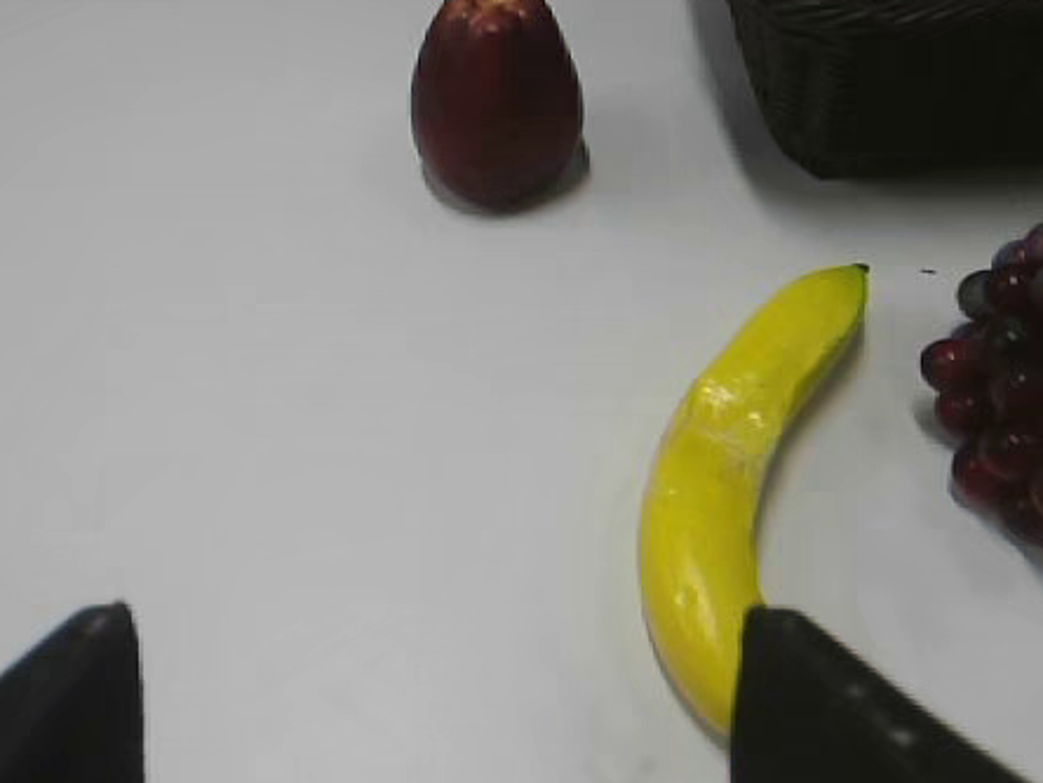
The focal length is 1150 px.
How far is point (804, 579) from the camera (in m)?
0.355
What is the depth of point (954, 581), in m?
0.351
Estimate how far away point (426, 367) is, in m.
0.422
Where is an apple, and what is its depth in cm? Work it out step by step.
Position in the image: (499, 88)
Edges: (412, 94), (581, 94)
Apparent span = 581 - 412 = 169 px
Real span: about 6.6 cm
Depth = focal length * real span / apparent span = 1150 * 6.6 / 169 = 44.9 cm
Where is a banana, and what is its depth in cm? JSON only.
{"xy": [736, 473], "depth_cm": 35.2}
